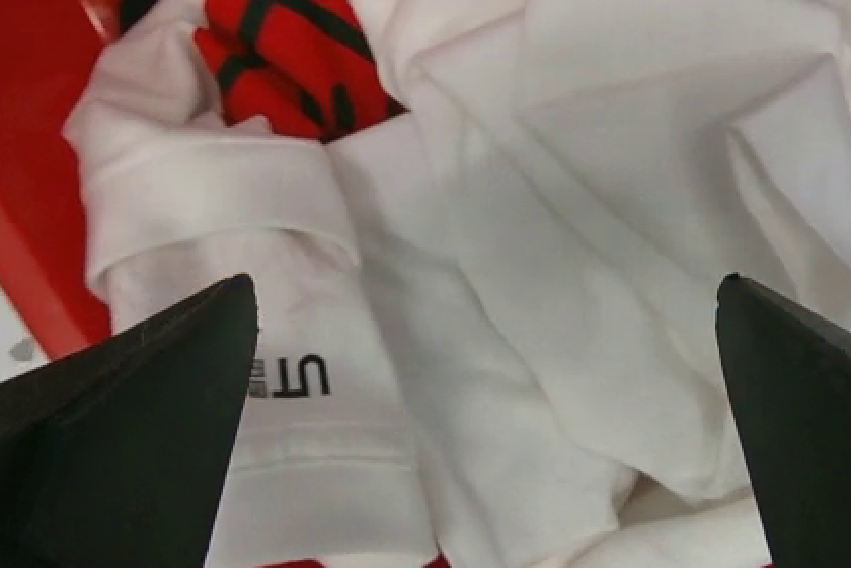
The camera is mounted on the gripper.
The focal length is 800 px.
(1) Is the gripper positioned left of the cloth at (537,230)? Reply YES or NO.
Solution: YES.
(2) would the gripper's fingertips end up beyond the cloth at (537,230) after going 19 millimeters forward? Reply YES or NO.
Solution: NO.
